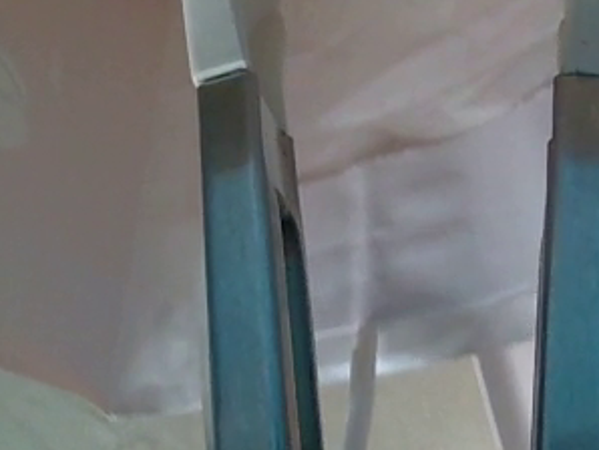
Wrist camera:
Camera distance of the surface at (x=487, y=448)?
about 29.0cm
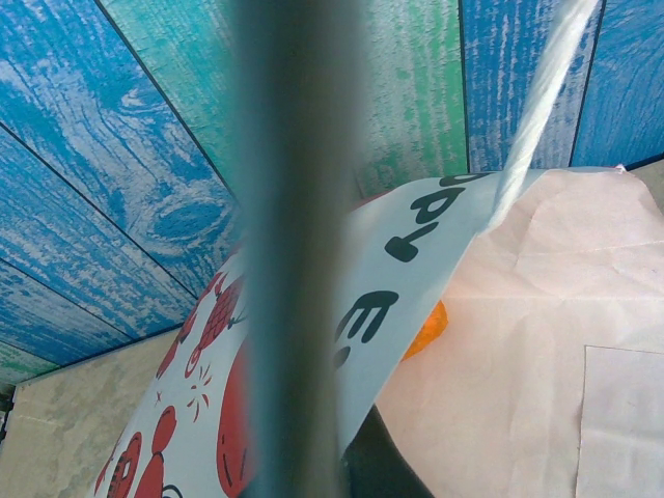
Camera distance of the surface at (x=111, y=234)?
about 32.5cm
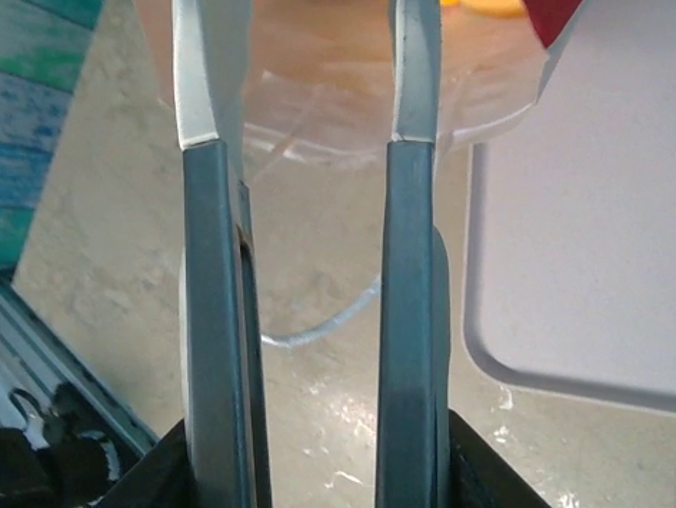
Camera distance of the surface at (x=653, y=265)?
about 31.8cm
